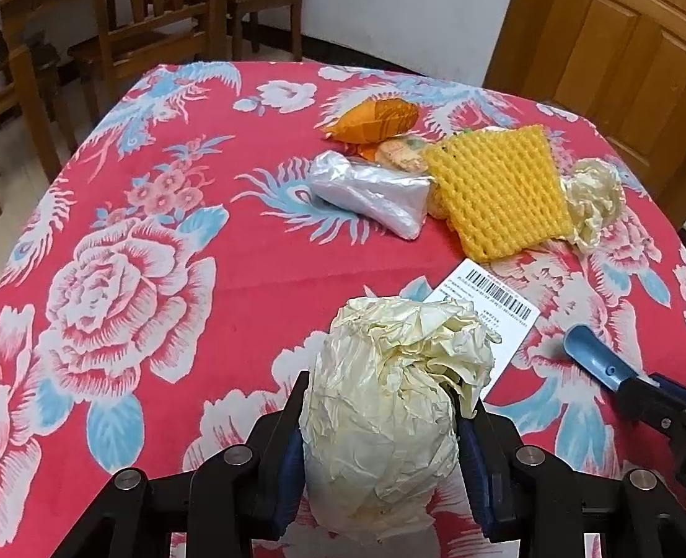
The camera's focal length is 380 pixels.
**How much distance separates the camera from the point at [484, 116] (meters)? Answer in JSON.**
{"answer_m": 0.353}

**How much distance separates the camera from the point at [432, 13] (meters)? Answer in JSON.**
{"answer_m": 1.270}

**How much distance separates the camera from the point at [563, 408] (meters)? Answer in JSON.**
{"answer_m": 0.163}

